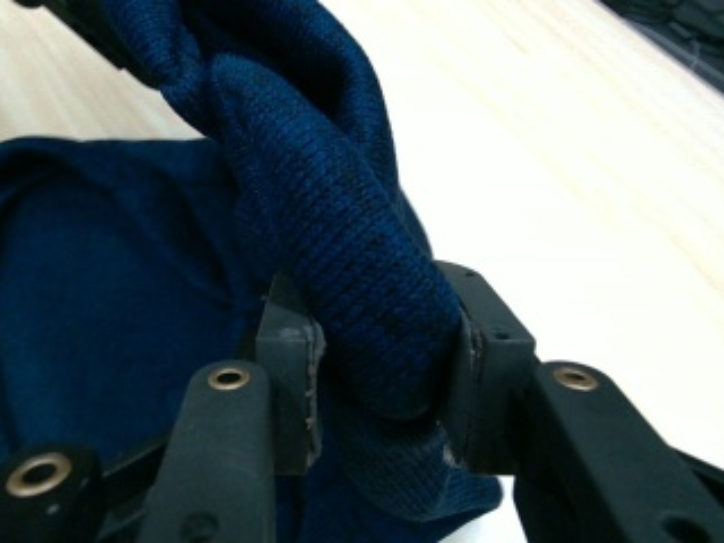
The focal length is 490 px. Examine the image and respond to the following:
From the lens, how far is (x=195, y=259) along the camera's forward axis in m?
0.216

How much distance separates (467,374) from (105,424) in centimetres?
15.4

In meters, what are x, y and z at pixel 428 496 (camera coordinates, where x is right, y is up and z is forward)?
(0.014, -0.049, 0.108)

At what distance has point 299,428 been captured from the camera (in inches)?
3.16

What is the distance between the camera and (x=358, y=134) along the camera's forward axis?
10.4 centimetres

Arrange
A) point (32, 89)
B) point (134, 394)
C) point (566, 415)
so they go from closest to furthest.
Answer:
point (566, 415)
point (134, 394)
point (32, 89)

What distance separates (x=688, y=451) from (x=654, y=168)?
0.585ft

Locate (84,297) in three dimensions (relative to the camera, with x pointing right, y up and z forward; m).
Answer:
(-0.117, -0.011, 0.201)

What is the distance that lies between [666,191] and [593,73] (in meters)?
0.107

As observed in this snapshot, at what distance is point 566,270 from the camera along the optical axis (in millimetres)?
264

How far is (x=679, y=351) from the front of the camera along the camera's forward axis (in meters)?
0.253

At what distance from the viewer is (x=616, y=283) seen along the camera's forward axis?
26.7 cm

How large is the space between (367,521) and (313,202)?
0.135m

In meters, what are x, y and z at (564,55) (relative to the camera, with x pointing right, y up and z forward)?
(0.147, 0.158, 0.367)

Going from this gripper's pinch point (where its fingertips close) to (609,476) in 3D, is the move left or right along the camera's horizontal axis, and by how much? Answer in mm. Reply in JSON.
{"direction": "right", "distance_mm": 26}

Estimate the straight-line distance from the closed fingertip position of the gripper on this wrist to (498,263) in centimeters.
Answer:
16.0

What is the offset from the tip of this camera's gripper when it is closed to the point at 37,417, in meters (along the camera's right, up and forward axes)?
(-0.123, -0.048, 0.062)

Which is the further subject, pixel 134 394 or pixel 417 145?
pixel 417 145

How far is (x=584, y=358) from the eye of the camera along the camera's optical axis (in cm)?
23.9

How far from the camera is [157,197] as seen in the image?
0.223 m

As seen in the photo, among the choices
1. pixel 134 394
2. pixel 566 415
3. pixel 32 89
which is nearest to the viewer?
pixel 566 415

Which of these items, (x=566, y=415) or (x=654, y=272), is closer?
(x=566, y=415)

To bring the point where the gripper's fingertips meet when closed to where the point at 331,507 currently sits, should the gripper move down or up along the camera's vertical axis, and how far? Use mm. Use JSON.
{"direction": "down", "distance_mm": 77}

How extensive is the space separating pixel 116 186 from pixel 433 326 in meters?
0.191

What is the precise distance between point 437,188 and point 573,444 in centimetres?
22.3

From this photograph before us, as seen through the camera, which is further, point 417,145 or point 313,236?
point 417,145

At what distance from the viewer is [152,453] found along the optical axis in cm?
6.8
